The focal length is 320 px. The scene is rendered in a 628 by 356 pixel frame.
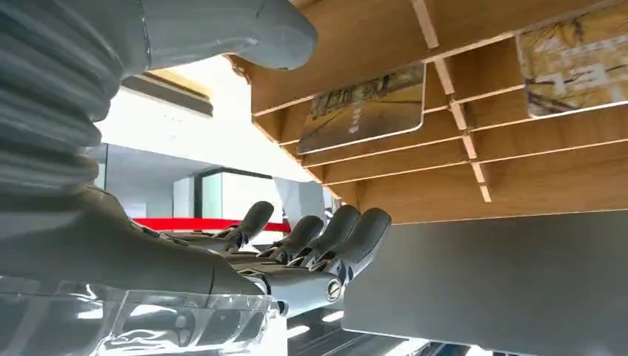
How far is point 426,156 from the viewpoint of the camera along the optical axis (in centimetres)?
19.3

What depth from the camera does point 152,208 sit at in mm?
4260

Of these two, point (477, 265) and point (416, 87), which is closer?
point (416, 87)

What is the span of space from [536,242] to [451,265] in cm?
6.8

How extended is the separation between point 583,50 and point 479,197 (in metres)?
0.135

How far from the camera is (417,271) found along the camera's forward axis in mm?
299

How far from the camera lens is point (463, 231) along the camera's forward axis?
0.283 meters

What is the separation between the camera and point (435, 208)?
0.767 ft

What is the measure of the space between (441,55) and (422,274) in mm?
224

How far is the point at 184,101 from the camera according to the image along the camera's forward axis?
0.984 feet

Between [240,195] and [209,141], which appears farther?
[240,195]

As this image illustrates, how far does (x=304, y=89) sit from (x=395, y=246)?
0.700 feet

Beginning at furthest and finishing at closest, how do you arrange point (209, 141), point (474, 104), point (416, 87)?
1. point (209, 141)
2. point (474, 104)
3. point (416, 87)

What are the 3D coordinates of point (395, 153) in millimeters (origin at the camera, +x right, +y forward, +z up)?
(52, 204, 17)

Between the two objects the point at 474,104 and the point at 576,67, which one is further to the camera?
the point at 474,104

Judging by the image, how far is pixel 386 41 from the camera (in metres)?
0.138

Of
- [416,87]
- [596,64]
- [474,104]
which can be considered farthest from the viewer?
[474,104]

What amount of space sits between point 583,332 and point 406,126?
22.2cm

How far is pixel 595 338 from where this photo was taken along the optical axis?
21.4cm

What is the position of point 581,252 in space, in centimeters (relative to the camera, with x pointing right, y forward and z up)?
(19.4, 23.0, -5.2)

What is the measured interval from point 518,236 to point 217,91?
0.294 meters

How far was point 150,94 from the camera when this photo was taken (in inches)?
10.87

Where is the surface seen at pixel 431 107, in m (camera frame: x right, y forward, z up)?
(0.056, 0.152, 0.035)
